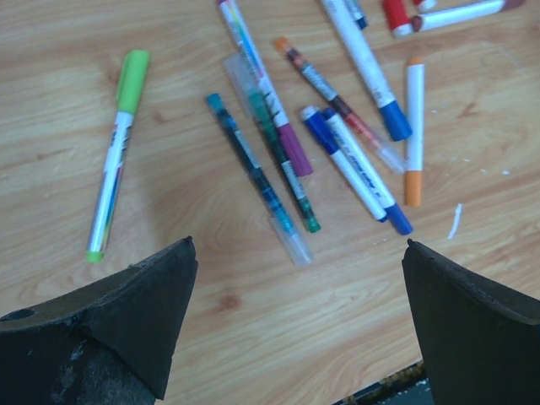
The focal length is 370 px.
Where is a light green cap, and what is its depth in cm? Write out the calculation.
Pixel: (136, 63)
Edges: (124, 111), (139, 50)
Size in the image = sqrt((139 - 124)**2 + (111 - 50)**2) = 63 px
Actual size ~ 4.1 cm
Distance from the camera = focal length * actual size / size in the image = 370 * 4.1 / 63 = 24.1 cm
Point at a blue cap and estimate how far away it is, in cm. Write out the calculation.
Pixel: (399, 128)
Edges: (387, 105), (404, 139)
Size in the image = sqrt((404 - 387)**2 + (139 - 105)**2) = 38 px
Actual size ~ 3.0 cm
Distance from the camera = focal length * actual size / size in the image = 370 * 3.0 / 38 = 29.2 cm
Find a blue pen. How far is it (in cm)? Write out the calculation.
Pixel: (292, 240)
Edges: (209, 96), (306, 263)
Size in the image = sqrt((306 - 209)**2 + (263 - 96)**2) = 193 px
Actual size ~ 14.1 cm
Distance from the camera = focal length * actual size / size in the image = 370 * 14.1 / 193 = 27.0 cm
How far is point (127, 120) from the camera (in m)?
0.236
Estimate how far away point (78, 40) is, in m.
0.232
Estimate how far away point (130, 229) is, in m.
0.249
